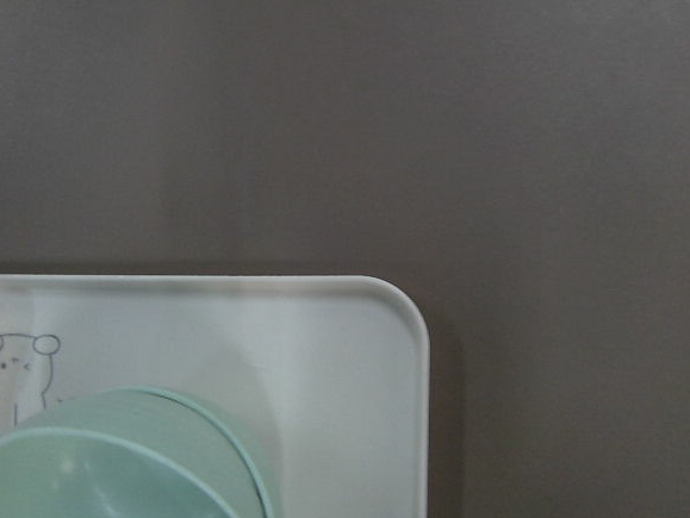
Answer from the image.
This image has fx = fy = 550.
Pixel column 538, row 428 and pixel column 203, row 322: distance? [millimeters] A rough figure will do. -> approximately 178 mm
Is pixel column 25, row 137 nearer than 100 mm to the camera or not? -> no
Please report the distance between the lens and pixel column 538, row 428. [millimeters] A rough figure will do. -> approximately 258 mm
